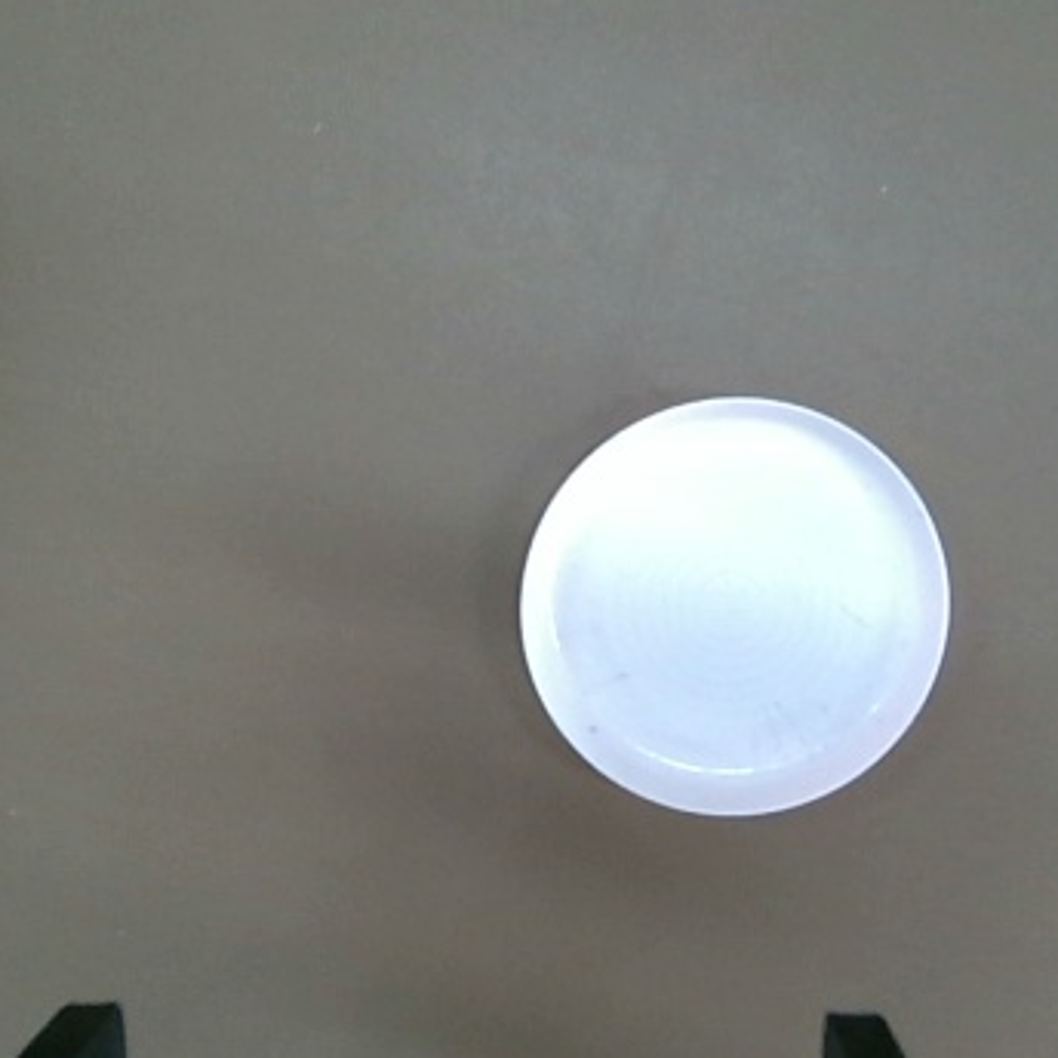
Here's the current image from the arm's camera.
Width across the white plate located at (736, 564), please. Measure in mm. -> approximately 187 mm
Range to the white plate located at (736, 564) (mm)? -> approximately 530 mm
